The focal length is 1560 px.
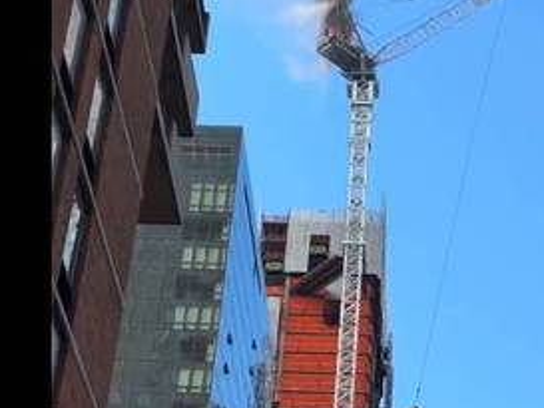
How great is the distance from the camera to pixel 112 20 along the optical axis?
28456 mm

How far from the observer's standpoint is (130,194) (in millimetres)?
30732

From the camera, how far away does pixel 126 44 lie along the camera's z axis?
1156 inches

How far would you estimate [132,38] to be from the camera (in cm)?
2976

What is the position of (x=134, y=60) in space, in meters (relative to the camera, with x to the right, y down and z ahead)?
(-2.57, -2.70, 30.14)

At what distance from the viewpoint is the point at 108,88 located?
28.3 metres

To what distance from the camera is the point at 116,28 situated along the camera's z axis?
2879cm

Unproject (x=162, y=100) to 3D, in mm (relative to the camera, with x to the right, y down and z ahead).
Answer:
(-2516, -2395, 36874)

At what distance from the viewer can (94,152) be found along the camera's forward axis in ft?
91.7

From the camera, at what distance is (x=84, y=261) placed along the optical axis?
89.5 ft

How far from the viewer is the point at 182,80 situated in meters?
36.4
